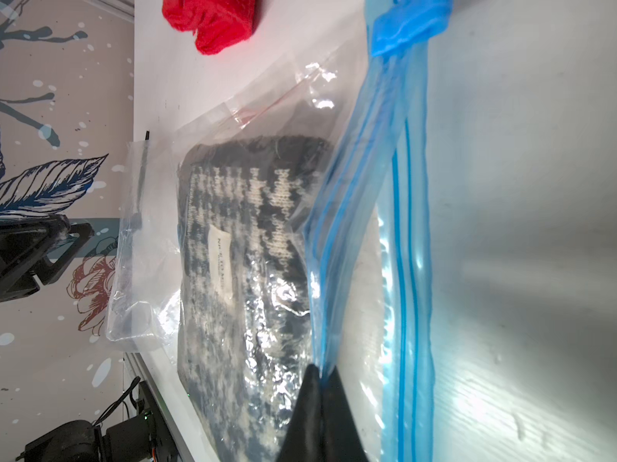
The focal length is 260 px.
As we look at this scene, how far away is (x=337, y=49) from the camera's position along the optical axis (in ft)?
0.505

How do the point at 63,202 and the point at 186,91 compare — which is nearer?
the point at 186,91

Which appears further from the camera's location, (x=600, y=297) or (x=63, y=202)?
(x=63, y=202)

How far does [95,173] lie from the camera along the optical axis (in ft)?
2.031

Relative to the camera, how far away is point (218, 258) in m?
0.180

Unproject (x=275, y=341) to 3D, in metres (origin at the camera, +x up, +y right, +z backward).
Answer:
(-0.054, -0.017, -0.136)

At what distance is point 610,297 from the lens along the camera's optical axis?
0.079 metres

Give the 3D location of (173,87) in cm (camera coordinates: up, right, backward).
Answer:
(19.6, -19.7, -38.4)

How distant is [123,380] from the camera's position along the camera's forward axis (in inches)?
27.40

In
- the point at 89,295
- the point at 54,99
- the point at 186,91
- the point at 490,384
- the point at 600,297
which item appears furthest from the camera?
the point at 89,295

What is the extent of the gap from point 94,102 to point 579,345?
0.835 m

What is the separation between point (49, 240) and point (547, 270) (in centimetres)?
40.1

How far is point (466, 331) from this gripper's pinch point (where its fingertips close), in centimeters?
6.6

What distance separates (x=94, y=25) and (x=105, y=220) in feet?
1.332

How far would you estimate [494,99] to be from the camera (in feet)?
0.320

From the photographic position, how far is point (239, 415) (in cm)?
15.9

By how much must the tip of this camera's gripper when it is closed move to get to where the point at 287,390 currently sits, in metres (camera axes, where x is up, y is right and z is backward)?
(-0.025, -0.014, -0.036)

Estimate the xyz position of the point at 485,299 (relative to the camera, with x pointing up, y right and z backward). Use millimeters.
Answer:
(-26, 72, -104)

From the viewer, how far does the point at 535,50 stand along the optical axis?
89mm

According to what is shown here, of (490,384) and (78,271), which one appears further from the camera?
(78,271)

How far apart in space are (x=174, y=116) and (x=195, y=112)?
85 millimetres

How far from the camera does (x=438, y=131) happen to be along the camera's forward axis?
112 mm

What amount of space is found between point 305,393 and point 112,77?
0.804 m

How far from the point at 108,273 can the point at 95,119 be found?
13.34 inches

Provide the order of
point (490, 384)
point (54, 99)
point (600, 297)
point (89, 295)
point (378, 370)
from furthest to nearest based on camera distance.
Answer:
1. point (89, 295)
2. point (54, 99)
3. point (378, 370)
4. point (490, 384)
5. point (600, 297)

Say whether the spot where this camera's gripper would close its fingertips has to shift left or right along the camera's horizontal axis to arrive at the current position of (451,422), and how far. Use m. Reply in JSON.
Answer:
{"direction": "right", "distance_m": 0.060}

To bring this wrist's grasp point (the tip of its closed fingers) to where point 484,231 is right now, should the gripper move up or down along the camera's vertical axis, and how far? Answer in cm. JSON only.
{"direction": "up", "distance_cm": 4.9}
